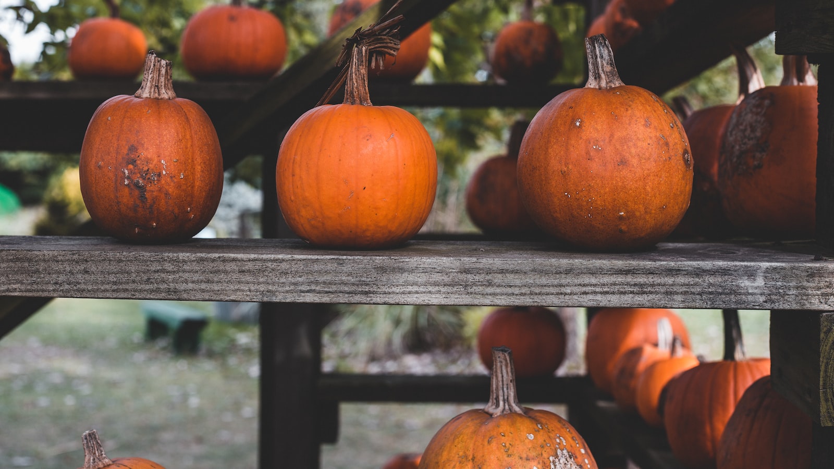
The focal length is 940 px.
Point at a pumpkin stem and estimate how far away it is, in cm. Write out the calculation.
Position in the image: (503, 385)
Edge pixels: (502, 345), (503, 414)
Size in pixels = √((503 - 502)² + (414 - 345)²) = 69 px
Real size ≈ 9.2 cm
Distance from the camera = focal length × real size / size in pixels = 940 × 9.2 / 69 = 125.3 cm
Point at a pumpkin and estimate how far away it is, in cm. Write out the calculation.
Position in the image: (357, 166)
Edge pixels: (348, 248), (383, 16)
Size in pixels = √((383 - 348)² + (248 - 16)²) = 235 px
Real size ≈ 30.1 cm
Distance from the camera = focal length × real size / size in pixels = 940 × 30.1 / 235 = 120.4 cm
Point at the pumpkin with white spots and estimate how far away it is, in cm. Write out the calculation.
Position in the image: (506, 432)
Edge pixels: (438, 431), (581, 437)
Size in pixels = √((581 - 438)² + (437 - 431)²) = 143 px
Real size ≈ 18.5 cm
Distance from the camera = focal length × real size / size in pixels = 940 × 18.5 / 143 = 121.6 cm
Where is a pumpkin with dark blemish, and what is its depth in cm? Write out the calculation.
Position in the image: (606, 163)
Edge pixels: (586, 38), (620, 250)
Size in pixels = √((620 - 586)² + (250 - 38)²) = 215 px
Real size ≈ 27.0 cm
Distance from the camera = focal length × real size / size in pixels = 940 × 27.0 / 215 = 118.0 cm
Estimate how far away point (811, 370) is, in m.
1.097
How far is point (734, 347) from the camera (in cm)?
166.7
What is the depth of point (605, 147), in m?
1.167
